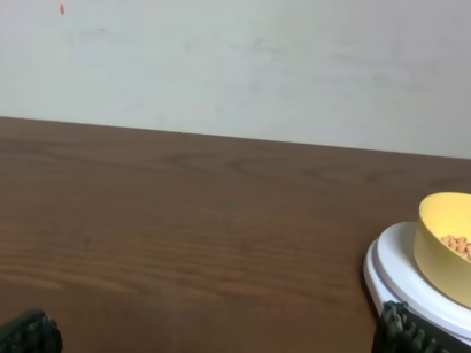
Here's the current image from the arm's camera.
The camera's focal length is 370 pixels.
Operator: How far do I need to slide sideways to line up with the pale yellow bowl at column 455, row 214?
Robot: Probably 0.219 m right.
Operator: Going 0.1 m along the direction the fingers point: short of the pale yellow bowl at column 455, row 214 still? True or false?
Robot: true
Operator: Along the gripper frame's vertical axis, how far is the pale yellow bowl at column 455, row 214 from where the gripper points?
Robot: It's 0.093 m down in the gripper's frame.
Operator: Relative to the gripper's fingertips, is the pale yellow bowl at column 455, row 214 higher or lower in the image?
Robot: The pale yellow bowl at column 455, row 214 is higher in the image.
